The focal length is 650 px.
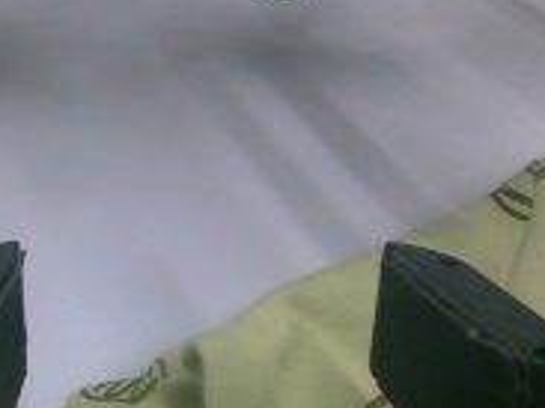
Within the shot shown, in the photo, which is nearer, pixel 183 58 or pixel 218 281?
pixel 218 281

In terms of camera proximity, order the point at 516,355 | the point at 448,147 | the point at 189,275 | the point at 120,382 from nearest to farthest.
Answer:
the point at 516,355 < the point at 120,382 < the point at 189,275 < the point at 448,147

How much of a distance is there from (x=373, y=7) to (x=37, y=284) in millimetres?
152

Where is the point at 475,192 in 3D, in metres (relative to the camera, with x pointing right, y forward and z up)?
(0.052, 0.184, 0.003)

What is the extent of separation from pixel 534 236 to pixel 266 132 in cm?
7.5

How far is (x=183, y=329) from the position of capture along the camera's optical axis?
15.1cm

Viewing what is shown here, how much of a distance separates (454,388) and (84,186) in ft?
0.415

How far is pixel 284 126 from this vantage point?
0.650 feet

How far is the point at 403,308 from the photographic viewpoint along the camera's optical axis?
0.094 m

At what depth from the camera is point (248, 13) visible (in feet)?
0.773

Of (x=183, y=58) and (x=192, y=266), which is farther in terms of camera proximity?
(x=183, y=58)

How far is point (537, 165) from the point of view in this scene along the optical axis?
19.1 cm

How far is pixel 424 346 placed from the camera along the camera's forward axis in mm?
89

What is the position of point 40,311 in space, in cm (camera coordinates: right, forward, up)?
(-5.8, 15.3, -2.7)

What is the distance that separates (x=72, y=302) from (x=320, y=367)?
0.062 meters

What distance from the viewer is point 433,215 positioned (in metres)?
0.178

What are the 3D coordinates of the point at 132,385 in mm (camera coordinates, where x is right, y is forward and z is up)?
(-31, 137, -40)

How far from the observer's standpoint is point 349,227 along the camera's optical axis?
17.4 cm

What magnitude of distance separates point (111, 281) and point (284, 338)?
0.046 metres

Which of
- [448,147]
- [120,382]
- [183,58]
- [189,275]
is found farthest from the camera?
[183,58]

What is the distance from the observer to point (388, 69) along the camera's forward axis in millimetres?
217

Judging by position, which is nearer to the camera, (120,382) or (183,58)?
(120,382)
